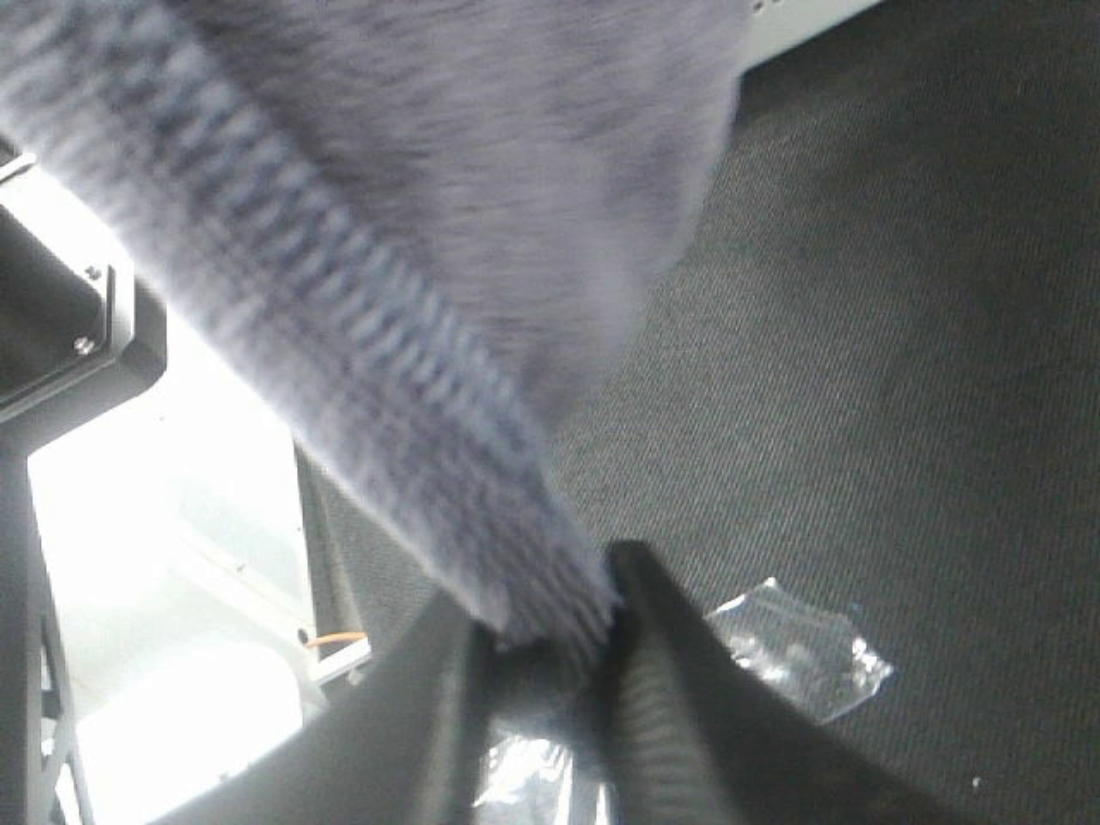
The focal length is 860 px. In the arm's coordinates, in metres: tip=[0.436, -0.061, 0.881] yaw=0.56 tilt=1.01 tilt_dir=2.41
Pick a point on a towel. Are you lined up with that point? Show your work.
Towel: at (346, 207)
Going straight down, the gripper lands at: (552, 605)
Gap right in the picture ~ -0.002 m
Gap up in the picture ~ 0.029 m
Picture right, in the arm's axes = (cos(yaw), sin(yaw)) = (cos(0.56), sin(0.56)) = (0.847, 0.531)
Picture up, in the arm's axes = (-sin(yaw), cos(yaw)) = (-0.531, 0.847)
Move = gap right * picture right + gap up * picture up = -0.002 * (0.847, 0.531) + 0.029 * (-0.531, 0.847) = (-0.017, 0.024) m
New position = tip + move = (0.436, -0.061) + (-0.017, 0.024) = (0.419, -0.037) m
Length of the move = sqrt((-0.017)**2 + 0.024**2) = 0.029 m
Lined up (within 0.02 m)? 0.029 >= 0.02, so no
